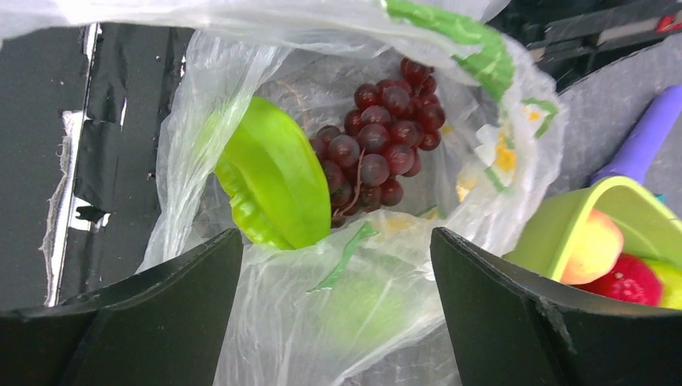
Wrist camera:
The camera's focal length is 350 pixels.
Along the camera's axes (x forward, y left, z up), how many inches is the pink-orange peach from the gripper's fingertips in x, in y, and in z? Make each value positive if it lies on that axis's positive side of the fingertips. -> [5.9, -8.9, -1.2]
